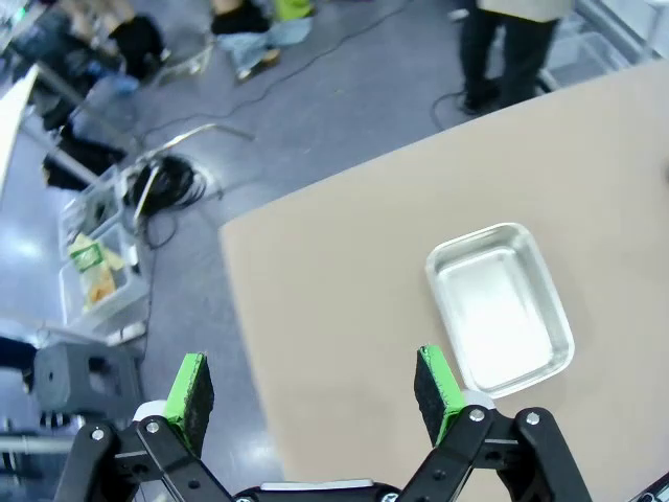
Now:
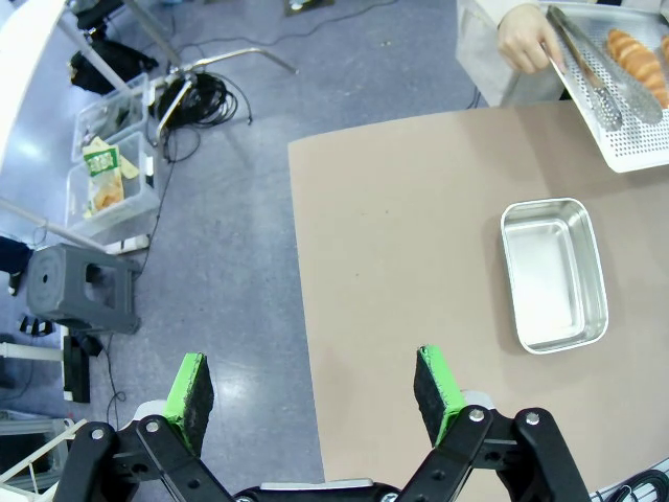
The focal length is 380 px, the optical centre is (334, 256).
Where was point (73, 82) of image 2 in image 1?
[49, 182]
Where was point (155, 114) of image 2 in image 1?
[130, 204]
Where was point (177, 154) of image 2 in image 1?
[158, 239]
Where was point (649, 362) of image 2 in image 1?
[634, 369]
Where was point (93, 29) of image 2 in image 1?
[61, 128]
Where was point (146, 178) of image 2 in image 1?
[132, 267]
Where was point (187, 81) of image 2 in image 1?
[154, 166]
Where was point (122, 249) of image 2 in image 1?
[122, 338]
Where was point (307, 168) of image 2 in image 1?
[243, 249]
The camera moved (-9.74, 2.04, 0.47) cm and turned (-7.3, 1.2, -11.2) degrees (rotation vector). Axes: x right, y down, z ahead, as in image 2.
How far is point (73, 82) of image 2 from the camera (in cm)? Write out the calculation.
Match in image 1: (49, 182)
Lens distortion: too large to triangulate
Estimated depth ≈ 161.9 cm
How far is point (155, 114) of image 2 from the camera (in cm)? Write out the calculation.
Match in image 1: (130, 204)
Lens distortion: too large to triangulate
Estimated depth ≈ 168.3 cm
